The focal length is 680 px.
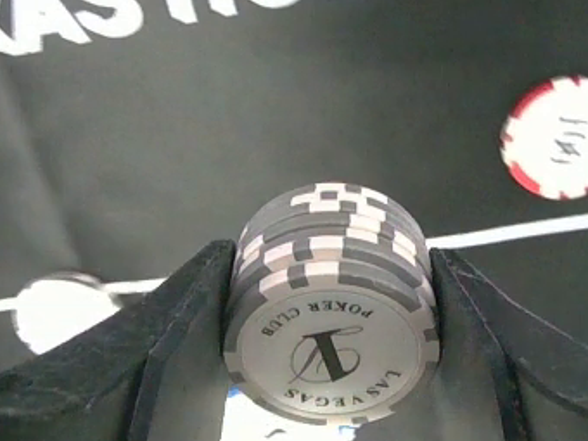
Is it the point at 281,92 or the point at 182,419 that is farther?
the point at 281,92

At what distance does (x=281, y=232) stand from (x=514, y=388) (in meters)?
0.06

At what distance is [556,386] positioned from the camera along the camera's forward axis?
0.07m

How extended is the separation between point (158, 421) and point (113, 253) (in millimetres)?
177

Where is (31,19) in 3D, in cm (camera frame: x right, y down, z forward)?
(-8.2, -6.3, 21.6)

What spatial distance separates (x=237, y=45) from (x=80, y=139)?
64 mm

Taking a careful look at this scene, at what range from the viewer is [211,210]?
244 mm

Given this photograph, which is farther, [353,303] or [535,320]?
[353,303]

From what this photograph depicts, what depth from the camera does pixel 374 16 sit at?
0.674 feet

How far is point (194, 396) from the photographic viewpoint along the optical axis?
10.8 cm

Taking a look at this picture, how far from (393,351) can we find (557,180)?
0.12 metres

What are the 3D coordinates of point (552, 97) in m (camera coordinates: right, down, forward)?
(0.081, -0.039, 0.206)

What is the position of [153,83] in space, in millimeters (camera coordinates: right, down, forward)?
(-46, -45, 223)

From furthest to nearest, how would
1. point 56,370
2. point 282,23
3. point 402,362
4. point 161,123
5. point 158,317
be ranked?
point 161,123, point 282,23, point 402,362, point 158,317, point 56,370

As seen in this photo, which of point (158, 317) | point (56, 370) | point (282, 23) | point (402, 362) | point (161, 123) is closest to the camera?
point (56, 370)

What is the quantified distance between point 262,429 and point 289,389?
0.08 metres

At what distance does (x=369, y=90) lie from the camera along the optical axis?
0.22m

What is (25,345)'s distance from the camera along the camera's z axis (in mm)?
282

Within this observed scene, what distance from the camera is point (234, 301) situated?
0.408 ft

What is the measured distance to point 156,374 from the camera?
86 mm

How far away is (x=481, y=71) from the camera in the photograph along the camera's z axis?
0.21m

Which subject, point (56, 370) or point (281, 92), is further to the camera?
point (281, 92)

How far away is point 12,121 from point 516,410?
206mm
